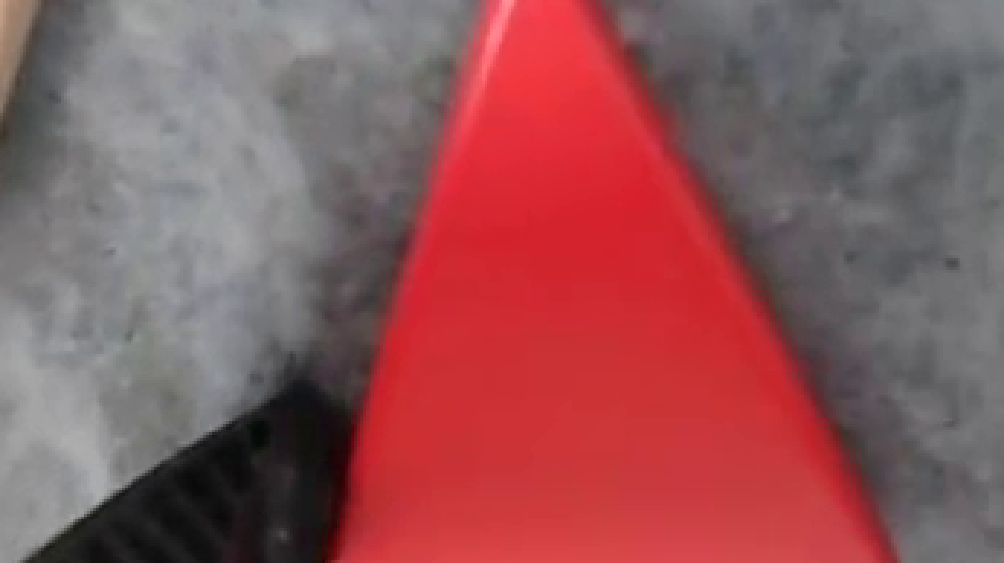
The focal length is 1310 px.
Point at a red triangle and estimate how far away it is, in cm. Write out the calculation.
Position in the image: (607, 500)
Endpoints: (381, 345), (857, 484)
Apparent span = √((857 - 381)² + (484 - 345)²) = 496 px
True span ≈ 4.4 cm
Depth = focal length · true span / apparent span = 1310 · 4.4 / 496 = 11.6 cm
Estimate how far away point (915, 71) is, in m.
0.099
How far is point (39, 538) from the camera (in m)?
0.128
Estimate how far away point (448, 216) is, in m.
0.103
